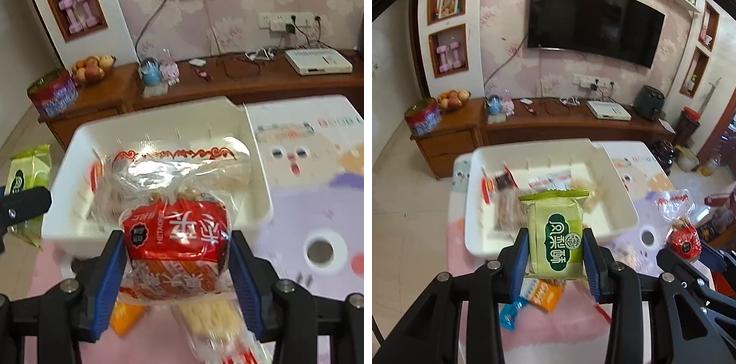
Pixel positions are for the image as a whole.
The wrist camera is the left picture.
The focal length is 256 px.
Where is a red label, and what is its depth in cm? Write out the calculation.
Position in the image: (175, 221)
Edge pixels: (122, 228), (227, 232)
Size in the image = √((227 - 122)² + (232 - 228)²) = 105 px
Real size ≈ 5.0 cm
Distance from the camera = focal length · real size / size in the image = 256 · 5.0 / 105 = 12.2 cm
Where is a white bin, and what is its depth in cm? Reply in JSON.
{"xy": [259, 175], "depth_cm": 31.5}
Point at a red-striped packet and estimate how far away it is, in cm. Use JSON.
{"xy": [234, 363], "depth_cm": 21.4}
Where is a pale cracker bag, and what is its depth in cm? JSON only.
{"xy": [213, 317], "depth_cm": 24.6}
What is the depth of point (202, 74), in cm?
129.7
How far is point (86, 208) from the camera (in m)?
0.443
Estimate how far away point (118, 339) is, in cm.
28.0
